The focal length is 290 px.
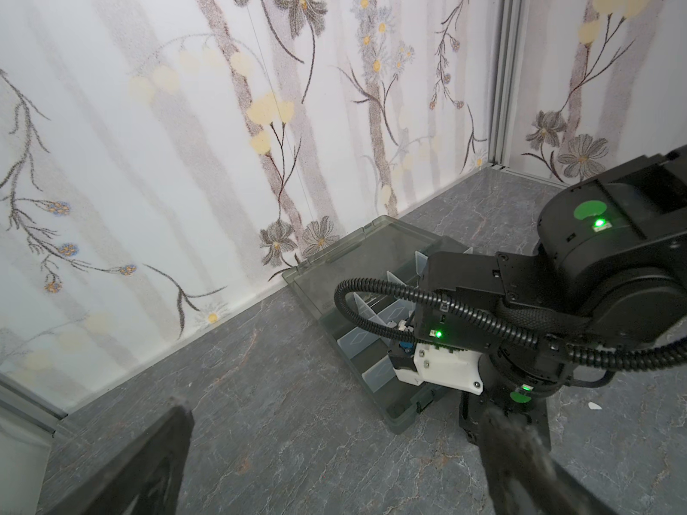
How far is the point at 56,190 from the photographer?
1.284ft

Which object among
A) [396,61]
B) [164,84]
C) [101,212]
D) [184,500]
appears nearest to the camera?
[184,500]

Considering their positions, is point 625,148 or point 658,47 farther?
point 625,148

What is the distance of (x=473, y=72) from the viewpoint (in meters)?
0.711

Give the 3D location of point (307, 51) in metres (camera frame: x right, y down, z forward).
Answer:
(-0.063, -0.334, 0.489)

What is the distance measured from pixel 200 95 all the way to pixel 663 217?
1.712ft

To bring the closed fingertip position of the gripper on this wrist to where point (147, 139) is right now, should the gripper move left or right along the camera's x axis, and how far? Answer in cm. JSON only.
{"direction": "left", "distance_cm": 29.4}

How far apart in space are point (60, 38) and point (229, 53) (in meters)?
0.200

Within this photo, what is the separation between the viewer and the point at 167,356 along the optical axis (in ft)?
1.783

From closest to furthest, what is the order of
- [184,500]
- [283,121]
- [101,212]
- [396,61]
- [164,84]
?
1. [184,500]
2. [164,84]
3. [101,212]
4. [283,121]
5. [396,61]

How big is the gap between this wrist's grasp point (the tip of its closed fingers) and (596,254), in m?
0.160

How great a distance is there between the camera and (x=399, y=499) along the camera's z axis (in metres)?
0.324

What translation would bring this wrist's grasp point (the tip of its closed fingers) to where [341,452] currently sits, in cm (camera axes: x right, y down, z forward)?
(0.1, 18.1, 26.9)

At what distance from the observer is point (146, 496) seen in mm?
76

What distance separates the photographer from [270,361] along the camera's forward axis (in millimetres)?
484

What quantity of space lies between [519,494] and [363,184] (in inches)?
25.10

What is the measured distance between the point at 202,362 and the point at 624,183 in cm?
58.5

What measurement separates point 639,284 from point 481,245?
46.7 cm

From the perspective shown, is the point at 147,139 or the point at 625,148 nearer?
the point at 147,139

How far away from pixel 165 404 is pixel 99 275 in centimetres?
23.1

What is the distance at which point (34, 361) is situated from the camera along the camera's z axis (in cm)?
45.7

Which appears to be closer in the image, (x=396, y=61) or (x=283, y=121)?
(x=283, y=121)

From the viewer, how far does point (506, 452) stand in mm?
80

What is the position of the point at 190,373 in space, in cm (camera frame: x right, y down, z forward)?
(-27.2, 19.3, 50.0)

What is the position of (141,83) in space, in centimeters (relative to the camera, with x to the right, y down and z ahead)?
(-28.5, -23.0, 38.9)

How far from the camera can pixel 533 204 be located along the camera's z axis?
65.7cm

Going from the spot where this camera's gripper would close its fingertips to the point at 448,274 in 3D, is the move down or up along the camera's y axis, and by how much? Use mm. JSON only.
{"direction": "up", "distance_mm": 38}
